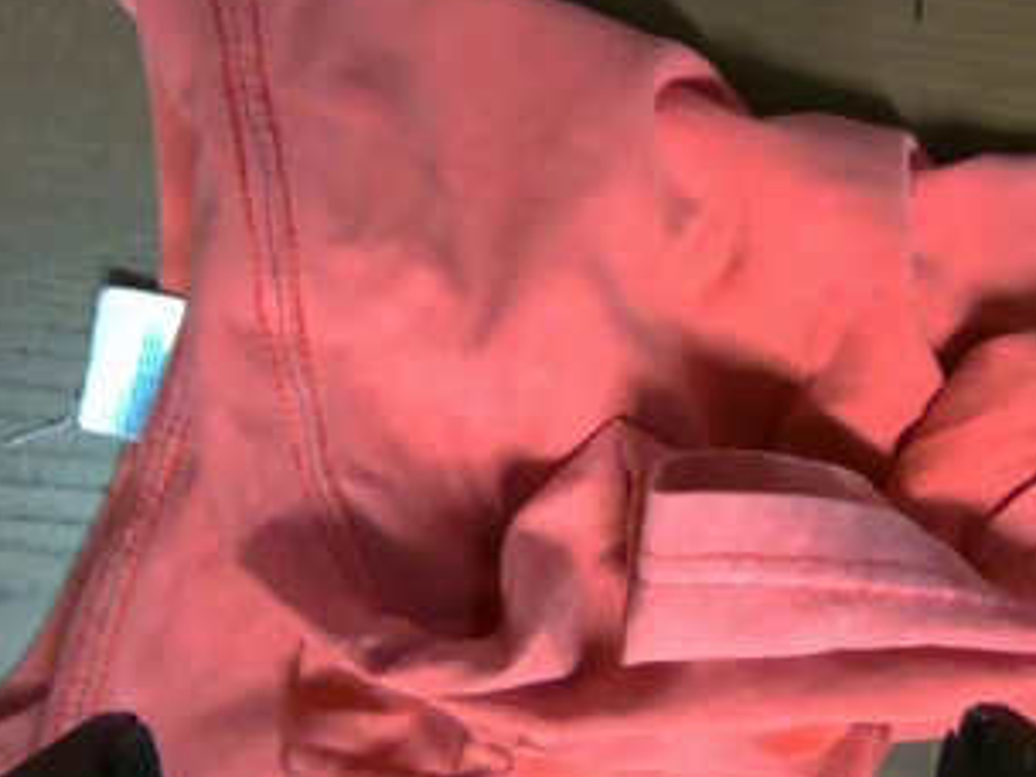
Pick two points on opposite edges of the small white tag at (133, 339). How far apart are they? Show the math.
Actual span ≈ 3.2 cm
Endpoints: (115, 433), (144, 289)
Span in pixels = √((144 − 115)² + (433 − 289)²) = 147 px
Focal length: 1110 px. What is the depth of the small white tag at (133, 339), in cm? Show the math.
Depth = focal length × actual span ÷ span in pixels = 1110 × 3.2 ÷ 147 = 24.2 cm
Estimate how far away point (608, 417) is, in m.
0.240
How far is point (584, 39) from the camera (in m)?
0.224
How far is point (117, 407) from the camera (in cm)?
23.7
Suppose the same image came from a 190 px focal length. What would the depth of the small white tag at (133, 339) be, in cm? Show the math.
Depth = focal length × actual span ÷ span in pixels = 190 × 3.2 ÷ 147 = 4.1 cm
